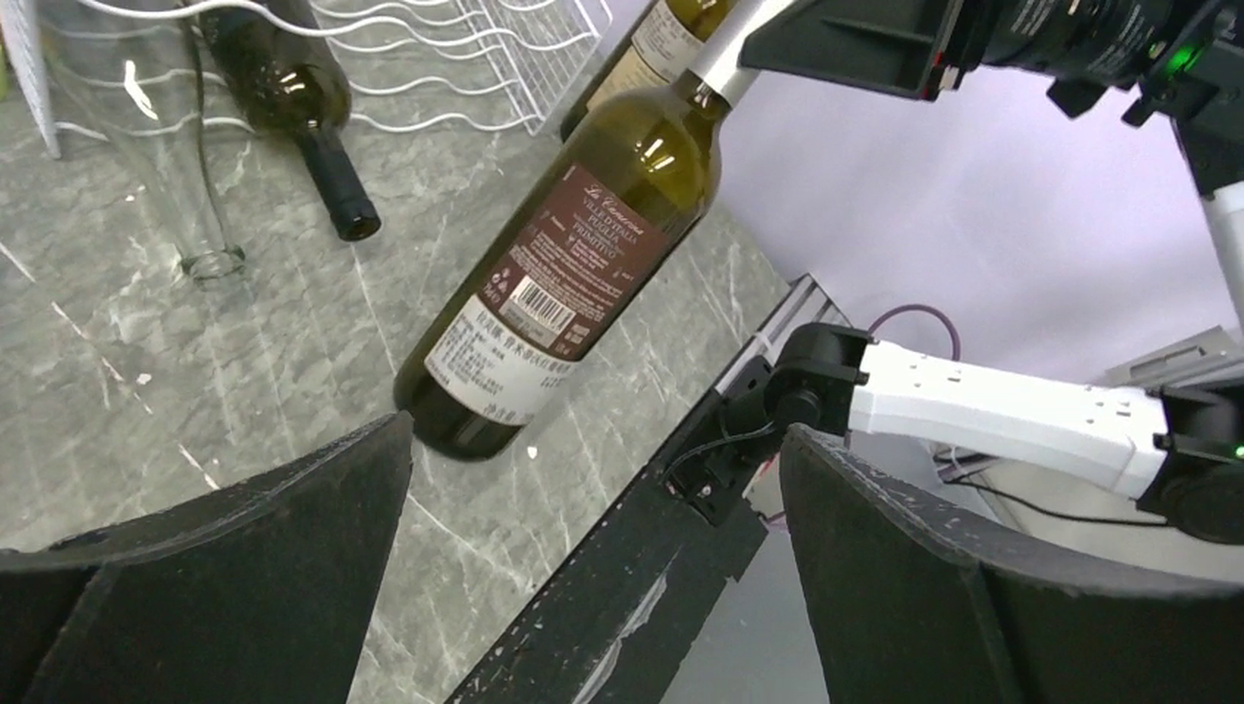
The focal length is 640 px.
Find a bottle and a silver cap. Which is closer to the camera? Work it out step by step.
Bottle: at (282, 72), depth: about 40.9 cm
Silver cap: at (715, 65), depth: about 28.0 cm
Compare the depths: 28.0 < 40.9
Closer to the camera: silver cap
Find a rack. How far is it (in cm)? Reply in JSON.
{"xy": [528, 40], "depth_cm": 68.4}
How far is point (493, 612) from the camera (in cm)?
41.2
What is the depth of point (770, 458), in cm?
61.8
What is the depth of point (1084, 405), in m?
0.43
